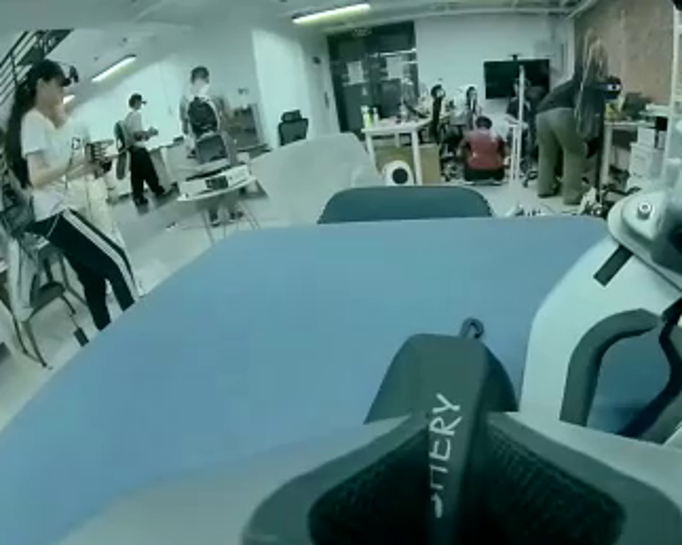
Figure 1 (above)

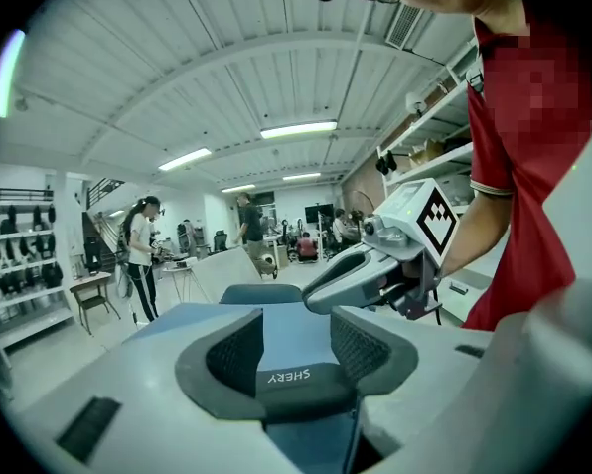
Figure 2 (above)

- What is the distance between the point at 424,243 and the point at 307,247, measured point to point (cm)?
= 377.2
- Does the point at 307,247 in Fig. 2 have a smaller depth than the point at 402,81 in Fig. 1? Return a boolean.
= true
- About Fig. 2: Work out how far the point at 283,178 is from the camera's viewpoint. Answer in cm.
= 473.6
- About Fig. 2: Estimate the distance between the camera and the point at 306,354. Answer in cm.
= 23.8
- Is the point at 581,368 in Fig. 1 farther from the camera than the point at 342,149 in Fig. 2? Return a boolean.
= false
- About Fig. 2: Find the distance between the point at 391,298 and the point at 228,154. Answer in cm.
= 377.6
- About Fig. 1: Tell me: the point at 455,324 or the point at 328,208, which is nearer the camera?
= point at 455,324
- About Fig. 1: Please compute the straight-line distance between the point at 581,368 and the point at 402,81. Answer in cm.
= 591.8
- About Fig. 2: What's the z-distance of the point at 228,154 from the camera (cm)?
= 296.0
